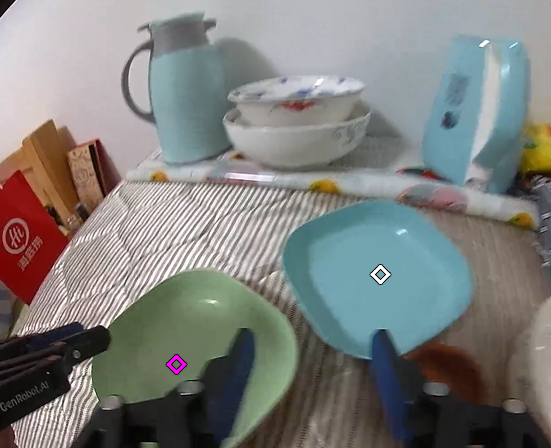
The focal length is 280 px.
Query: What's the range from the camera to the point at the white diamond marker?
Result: Roughly 22 cm.
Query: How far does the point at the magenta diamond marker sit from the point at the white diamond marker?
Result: Roughly 18 cm.
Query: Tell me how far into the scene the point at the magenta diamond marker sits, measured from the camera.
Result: Roughly 19 cm.
